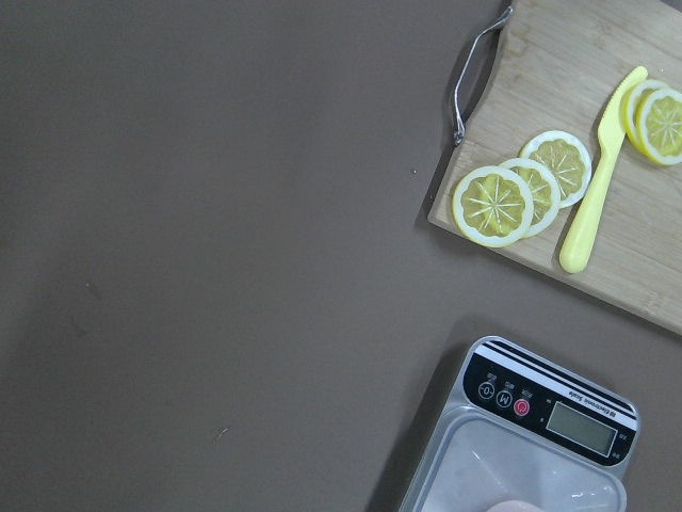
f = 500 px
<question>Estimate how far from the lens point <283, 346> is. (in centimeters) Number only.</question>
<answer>35.2</answer>
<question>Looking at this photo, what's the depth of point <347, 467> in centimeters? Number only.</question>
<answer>35.4</answer>
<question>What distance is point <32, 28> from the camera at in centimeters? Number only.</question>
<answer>33.7</answer>
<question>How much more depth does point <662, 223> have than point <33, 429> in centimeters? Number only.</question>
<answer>5.8</answer>
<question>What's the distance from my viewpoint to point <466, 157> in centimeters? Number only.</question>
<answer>36.0</answer>
